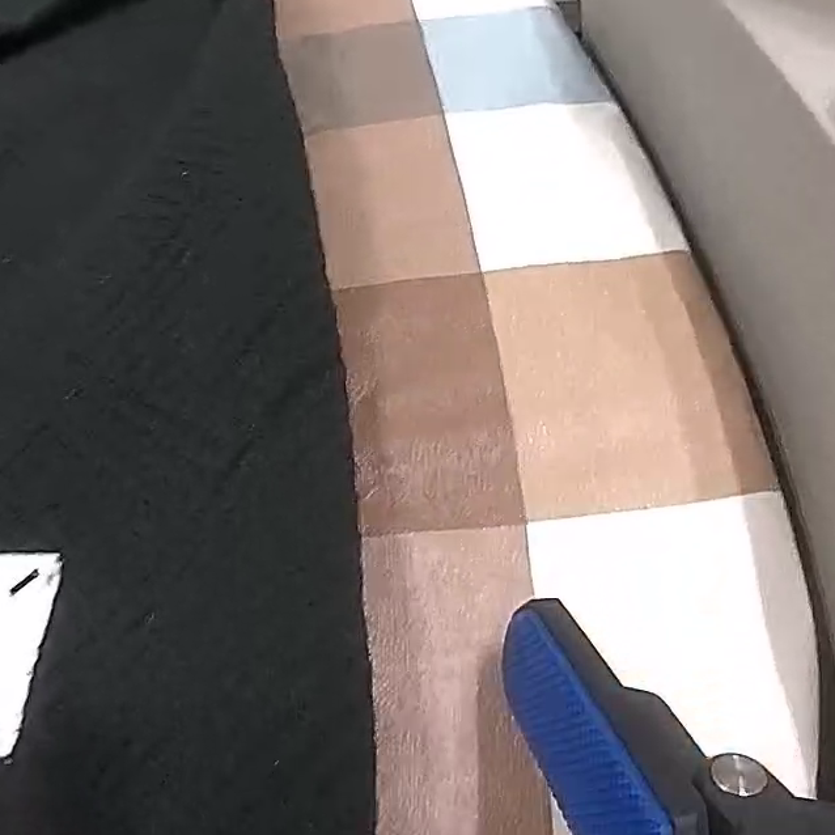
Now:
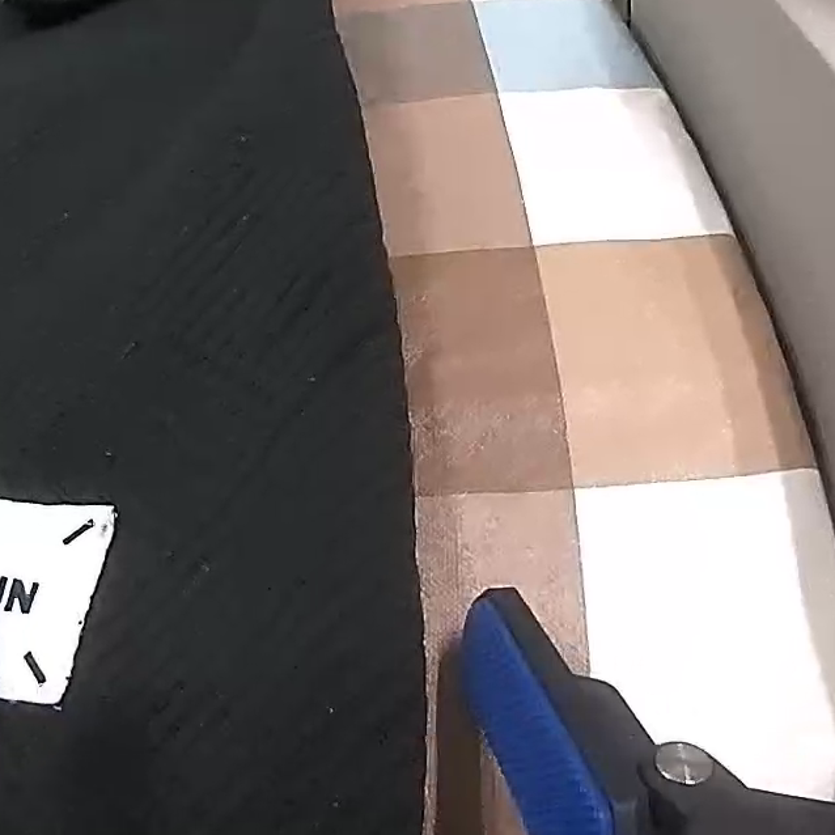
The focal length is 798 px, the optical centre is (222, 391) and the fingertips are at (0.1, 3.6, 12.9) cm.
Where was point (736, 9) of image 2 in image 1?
[687, 18]
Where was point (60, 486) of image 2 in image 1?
[6, 534]
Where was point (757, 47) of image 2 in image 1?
[709, 57]
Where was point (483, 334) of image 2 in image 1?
[431, 366]
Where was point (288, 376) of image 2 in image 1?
[232, 418]
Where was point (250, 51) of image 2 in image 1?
[194, 80]
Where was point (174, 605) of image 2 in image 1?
[121, 655]
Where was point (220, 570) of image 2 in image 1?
[166, 620]
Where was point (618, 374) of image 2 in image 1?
[572, 403]
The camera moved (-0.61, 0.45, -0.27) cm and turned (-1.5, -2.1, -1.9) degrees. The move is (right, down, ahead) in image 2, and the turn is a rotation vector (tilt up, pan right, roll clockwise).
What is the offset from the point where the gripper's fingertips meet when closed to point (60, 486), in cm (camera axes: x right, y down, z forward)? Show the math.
Match in image 1: (6, 534)
Lens distortion: too large to triangulate
Estimated depth ~ 16.6 cm
Right of the camera = (x - centre x) * depth / focal length = (60 - 222) * 16.6 / 798 = -3.4 cm
Down from the camera = (y - centre y) * depth / focal length = (486 - 391) * 16.6 / 798 = 2.0 cm
Offset = (right, down, depth) - fingertips = (-3.4, 2.0, 16.6) - (0.1, 3.6, 12.9) = (-3.5, -1.6, 3.7) cm
Is that point where the fingertips would close? no
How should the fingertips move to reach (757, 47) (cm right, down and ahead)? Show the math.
Match in image 1: (709, 57)
Lens distortion: too large to triangulate
Estimated depth ~ 14.9 cm
Right of the camera ~ 13.0 cm
Down from the camera ~ -8.4 cm
Offset = (right, down, depth) - fingertips = (13.0, -8.4, 14.9) - (0.1, 3.6, 12.9) = (12.9, -12.0, 2.0) cm
Is that point where the fingertips would close? no
